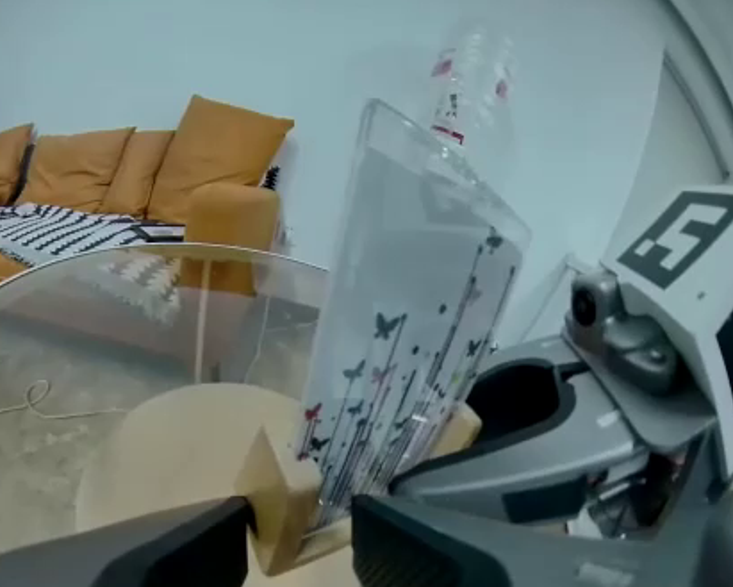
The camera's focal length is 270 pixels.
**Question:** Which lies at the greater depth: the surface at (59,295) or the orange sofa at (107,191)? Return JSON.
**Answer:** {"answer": "orange sofa at (107,191)"}

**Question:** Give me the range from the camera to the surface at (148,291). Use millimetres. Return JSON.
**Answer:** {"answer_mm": 377}

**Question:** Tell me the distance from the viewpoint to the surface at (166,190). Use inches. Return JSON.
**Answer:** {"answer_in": 27.3}

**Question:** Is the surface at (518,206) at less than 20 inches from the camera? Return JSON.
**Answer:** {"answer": false}

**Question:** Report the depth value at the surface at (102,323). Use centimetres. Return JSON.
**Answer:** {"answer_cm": 28.5}

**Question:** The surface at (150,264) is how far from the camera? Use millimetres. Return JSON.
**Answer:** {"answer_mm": 336}

